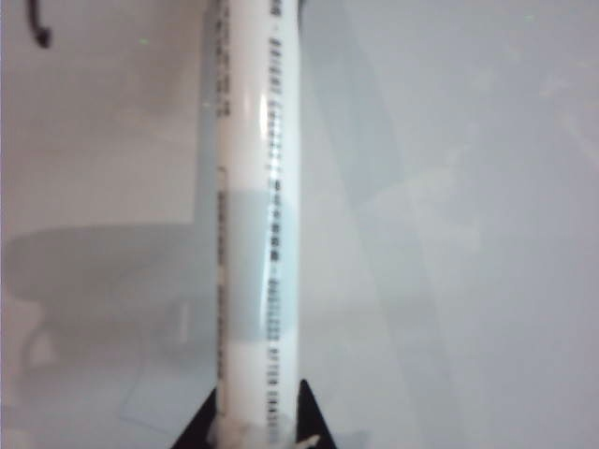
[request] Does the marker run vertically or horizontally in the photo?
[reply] Vertically
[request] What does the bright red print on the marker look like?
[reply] The print on the marker is dark, not bright red.
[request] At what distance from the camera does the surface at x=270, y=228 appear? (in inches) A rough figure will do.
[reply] The estimated depth of the surface at x=270, y=228 from the camera is 3 inches.
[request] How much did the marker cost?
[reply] Can't tell from the photo
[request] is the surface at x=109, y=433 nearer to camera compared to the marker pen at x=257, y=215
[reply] Nope
